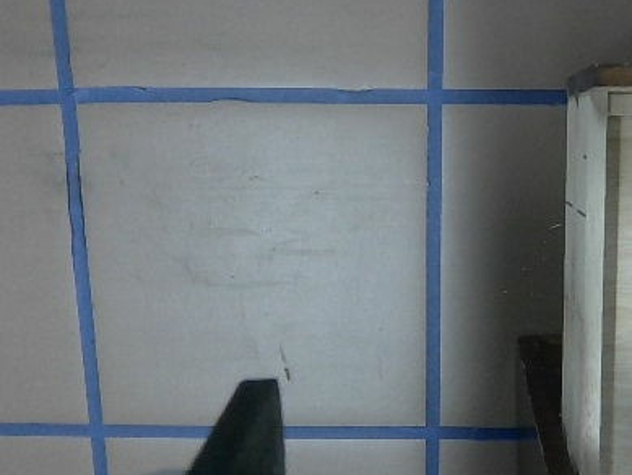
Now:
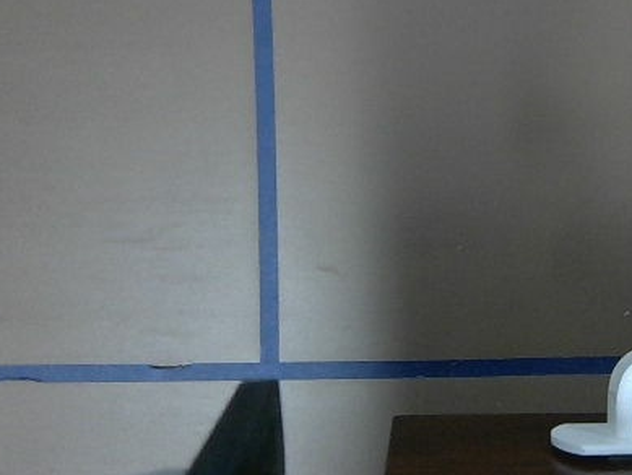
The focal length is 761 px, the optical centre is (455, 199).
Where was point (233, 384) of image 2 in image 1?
[404, 107]
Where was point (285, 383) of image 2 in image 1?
[446, 106]
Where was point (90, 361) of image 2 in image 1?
[288, 86]
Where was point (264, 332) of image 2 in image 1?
[430, 63]
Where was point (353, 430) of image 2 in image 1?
[501, 147]
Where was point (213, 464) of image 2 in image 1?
on the gripper
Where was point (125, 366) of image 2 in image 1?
[317, 90]
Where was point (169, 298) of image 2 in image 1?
[354, 32]
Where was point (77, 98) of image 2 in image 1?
out of view
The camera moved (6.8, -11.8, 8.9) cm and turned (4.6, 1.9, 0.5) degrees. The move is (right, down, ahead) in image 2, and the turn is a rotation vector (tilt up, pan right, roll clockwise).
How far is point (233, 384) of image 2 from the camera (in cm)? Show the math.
Match in image 1: (404, 107)
Lens distortion: small
Without the rotation = (404, 107) rotated by (-4.6, -1.9, -0.5) degrees = (378, 169)
Parallax in y = 169 - 384 = -215 px
Pixels from centre = 169 - 199 = -30 px
Depth = (focal length * move down - pixels from centre * move ahead) / parallax = (761 * (-11.8) - (-30) * 8.9) / (-215) = (-8979.8 - (-267)) / (-215) = -8712.8 / (-215) = 40.5 cm
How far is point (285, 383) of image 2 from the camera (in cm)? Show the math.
Match in image 1: (446, 106)
Lens distortion: small
Without the rotation = (446, 106) rotated by (-4.6, -1.9, -0.5) degrees = (420, 168)
Parallax in y = 168 - 383 = -215 px
Pixels from centre = 168 - 199 = -31 px
Depth = (focal length * move down - pixels from centre * move ahead) / parallax = (761 * (-11.8) - (-31) * 8.9) / (-215) = (-8979.8 - (-275.9)) / (-215) = -8703.9 / (-215) = 40.5 cm
